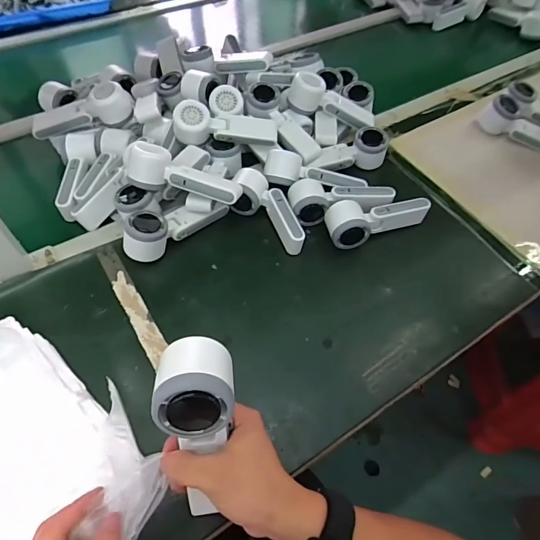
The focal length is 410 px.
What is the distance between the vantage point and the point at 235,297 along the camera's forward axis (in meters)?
0.57

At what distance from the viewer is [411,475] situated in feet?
3.73

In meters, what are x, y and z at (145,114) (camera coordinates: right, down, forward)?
(-0.208, -0.261, 0.679)

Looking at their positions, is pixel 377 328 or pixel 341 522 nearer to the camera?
pixel 341 522

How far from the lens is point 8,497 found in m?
0.40

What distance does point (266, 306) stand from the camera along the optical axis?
55.8cm

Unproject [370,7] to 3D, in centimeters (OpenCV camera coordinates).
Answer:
(27.8, -72.4, 110.9)

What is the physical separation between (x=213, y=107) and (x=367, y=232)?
1.084ft

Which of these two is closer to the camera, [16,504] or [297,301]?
[16,504]

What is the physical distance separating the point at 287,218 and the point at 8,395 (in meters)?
0.41

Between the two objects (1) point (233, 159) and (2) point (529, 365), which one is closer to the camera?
(1) point (233, 159)

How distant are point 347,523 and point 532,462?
1053mm

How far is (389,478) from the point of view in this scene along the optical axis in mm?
1145

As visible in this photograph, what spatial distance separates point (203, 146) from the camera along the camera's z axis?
67.7 centimetres

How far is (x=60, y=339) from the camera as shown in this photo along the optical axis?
52.4cm

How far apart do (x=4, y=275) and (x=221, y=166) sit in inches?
13.61

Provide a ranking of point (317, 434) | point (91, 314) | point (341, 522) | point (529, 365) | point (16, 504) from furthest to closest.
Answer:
point (529, 365), point (91, 314), point (317, 434), point (16, 504), point (341, 522)

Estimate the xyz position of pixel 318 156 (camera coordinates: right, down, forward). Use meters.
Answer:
(0.082, -0.193, 0.688)

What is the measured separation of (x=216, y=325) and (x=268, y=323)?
7.0 cm

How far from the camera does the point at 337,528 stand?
0.32 m

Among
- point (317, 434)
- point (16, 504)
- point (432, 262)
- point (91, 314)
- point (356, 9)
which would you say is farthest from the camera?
point (356, 9)

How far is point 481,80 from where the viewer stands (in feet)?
2.86

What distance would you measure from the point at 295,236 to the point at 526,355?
780mm
